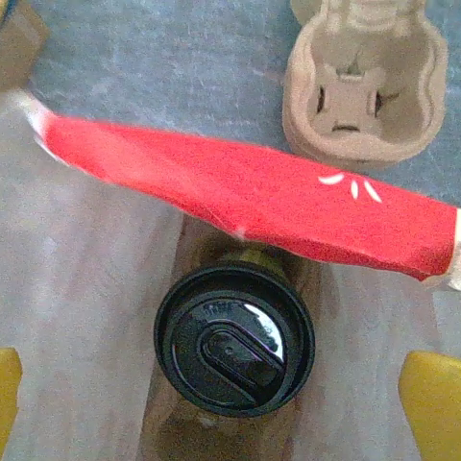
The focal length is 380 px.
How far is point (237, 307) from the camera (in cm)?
18.8
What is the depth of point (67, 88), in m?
0.353
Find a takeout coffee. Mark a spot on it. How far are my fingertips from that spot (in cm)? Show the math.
Where the fingertips would meet: pixel (212, 368), depth ≈ 9.3 cm
Takeout coffee: pixel (234, 351), depth ≈ 19.0 cm
Forward = object depth − fingertip depth = 19.0 − 9.3 = 9.7 cm
Right of the fingertips ≈ 1.2 cm
Down from the fingertips ≈ 2.7 cm
Total distance = √(forward² + right² + down²) = √(9.7² + 1.2² + 2.7²) = 10.1 cm
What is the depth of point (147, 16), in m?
0.357
